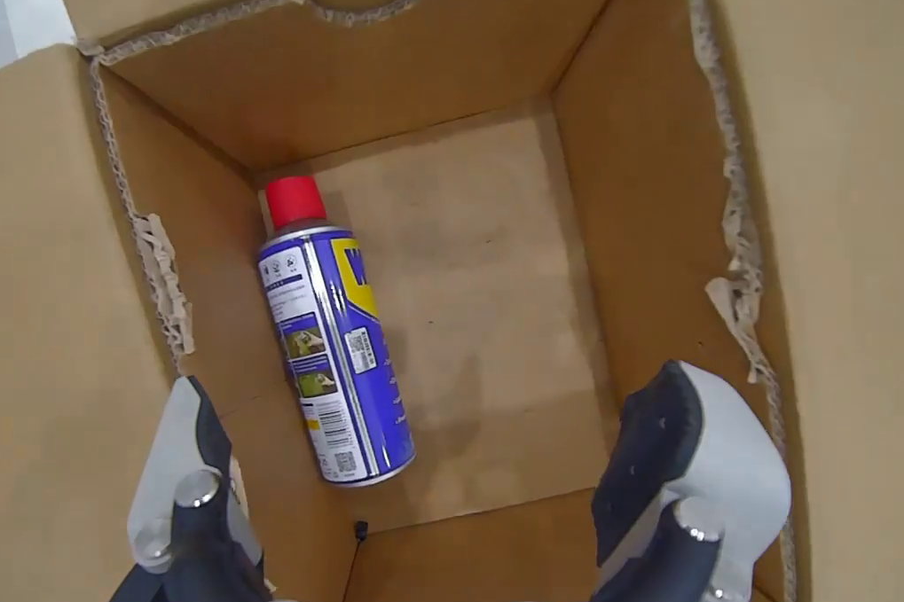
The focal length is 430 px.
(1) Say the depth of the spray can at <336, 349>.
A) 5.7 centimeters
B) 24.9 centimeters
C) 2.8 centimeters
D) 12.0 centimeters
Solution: B
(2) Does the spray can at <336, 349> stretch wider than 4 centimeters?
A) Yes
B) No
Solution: A
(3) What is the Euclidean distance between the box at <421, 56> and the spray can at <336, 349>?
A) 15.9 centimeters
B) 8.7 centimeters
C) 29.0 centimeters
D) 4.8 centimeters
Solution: A
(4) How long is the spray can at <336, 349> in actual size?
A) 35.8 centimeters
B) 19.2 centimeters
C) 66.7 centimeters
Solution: B
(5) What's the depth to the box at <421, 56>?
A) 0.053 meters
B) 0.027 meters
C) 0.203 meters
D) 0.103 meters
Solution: C
